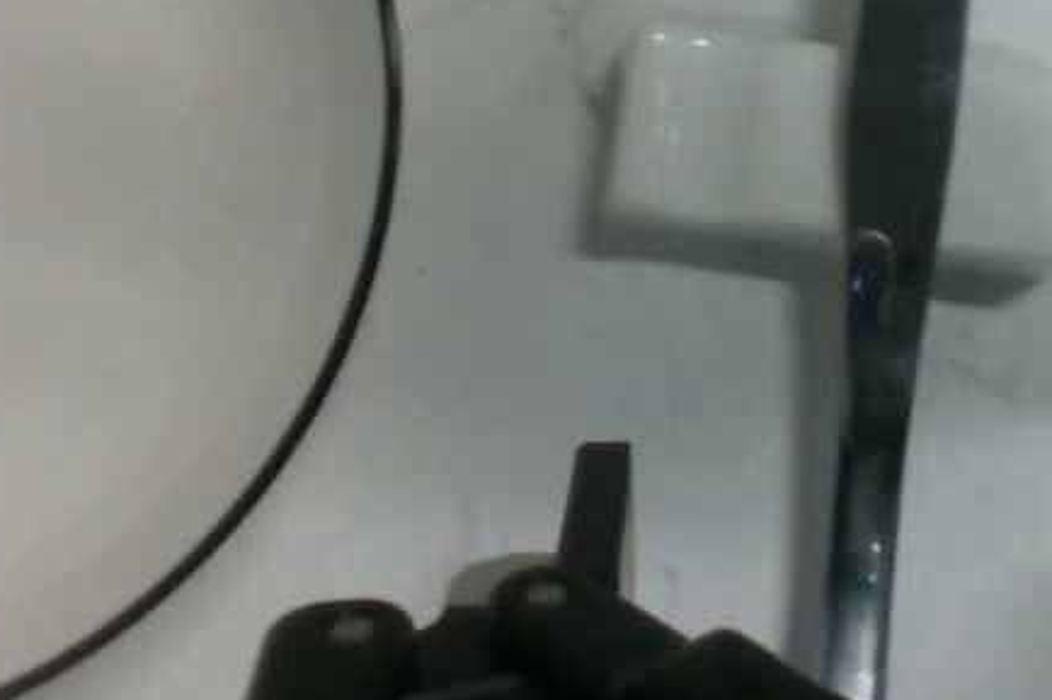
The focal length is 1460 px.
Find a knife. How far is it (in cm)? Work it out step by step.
Pixel: (905, 78)
Edges: (848, 165), (946, 178)
Apparent size = √((946 - 848)² + (178 - 165)²) = 99 px
Actual size ≈ 1.5 cm
Distance from the camera = focal length × actual size / apparent size = 1460 × 1.5 / 99 = 22.1 cm
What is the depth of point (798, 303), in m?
0.23
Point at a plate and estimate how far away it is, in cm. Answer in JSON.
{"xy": [166, 78], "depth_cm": 23.2}
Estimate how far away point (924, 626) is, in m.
0.23
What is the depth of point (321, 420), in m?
0.23
